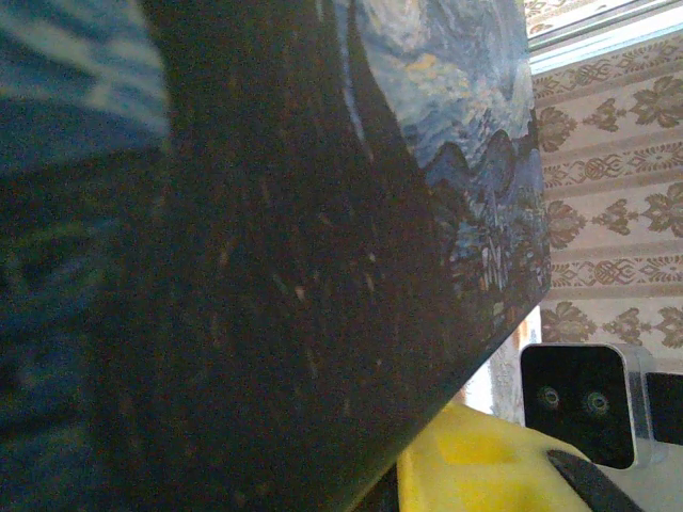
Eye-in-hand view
Operator: Which is at less depth: pixel (638, 200) or pixel (402, 150)?
A. pixel (638, 200)
B. pixel (402, 150)
Robot: B
Operator: Less than 60 centimetres from the camera: is that where pixel (514, 405) is?
A. Yes
B. No
Robot: A
Operator: distance camera pixel (602, 184)
A. 85 centimetres
B. 55 centimetres
Robot: B
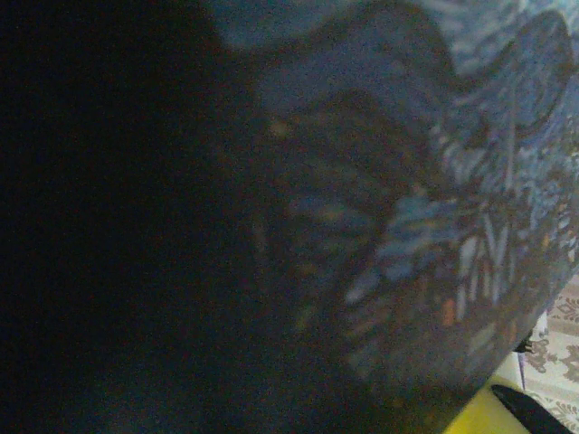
Operator: Less than 100 centimetres from the camera: is that where pixel (564, 302) is?
A. No
B. Yes
Robot: B
Operator: distance camera pixel (556, 338)
A. 48 centimetres
B. 25 centimetres
Robot: A
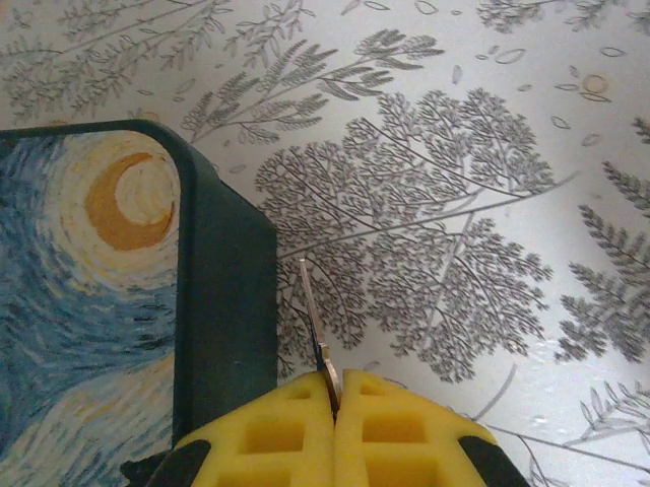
Operator: Less than 40 centimetres from the camera: is that where pixel (488, 196) is?
A. Yes
B. No
Robot: A
Operator: distance camera pixel (539, 346)
A. 20 centimetres
B. 13 centimetres
C. 29 centimetres
D. 9 centimetres
Robot: B
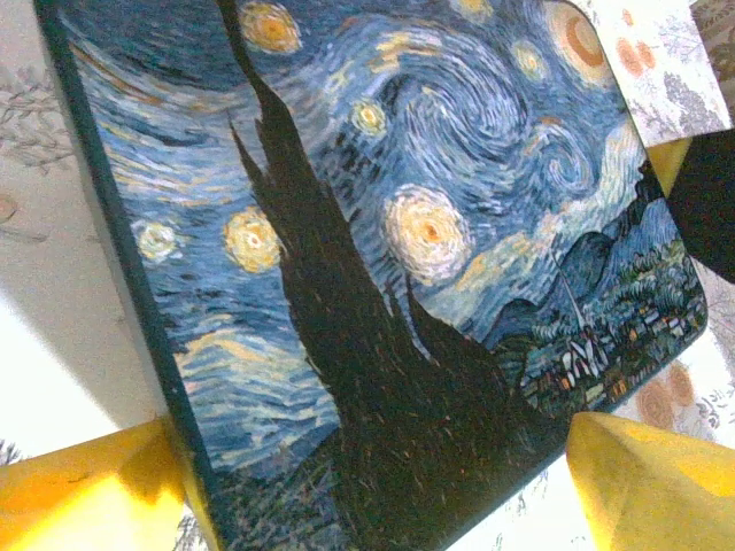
Operator: Less than 30 centimetres from the camera: is that where pixel (535, 168) is?
A. Yes
B. No
Robot: A
Operator: distance camera pixel (268, 176)
A. 9 centimetres
B. 4 centimetres
Robot: A
